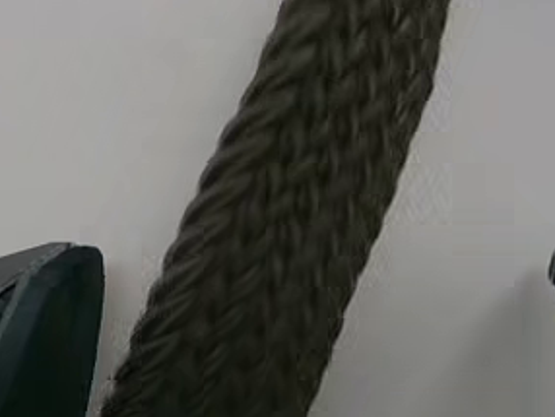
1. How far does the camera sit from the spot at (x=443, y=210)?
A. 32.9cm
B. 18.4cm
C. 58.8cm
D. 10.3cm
D.
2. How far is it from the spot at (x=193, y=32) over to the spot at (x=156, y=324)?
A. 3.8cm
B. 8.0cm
A.
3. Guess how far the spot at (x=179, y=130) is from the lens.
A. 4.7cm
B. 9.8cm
B.
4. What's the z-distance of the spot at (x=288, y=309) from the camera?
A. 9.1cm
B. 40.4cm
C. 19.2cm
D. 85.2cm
A.
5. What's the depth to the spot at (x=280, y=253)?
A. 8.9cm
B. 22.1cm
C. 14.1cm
A.
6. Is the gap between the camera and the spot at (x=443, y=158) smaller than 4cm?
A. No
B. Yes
A.
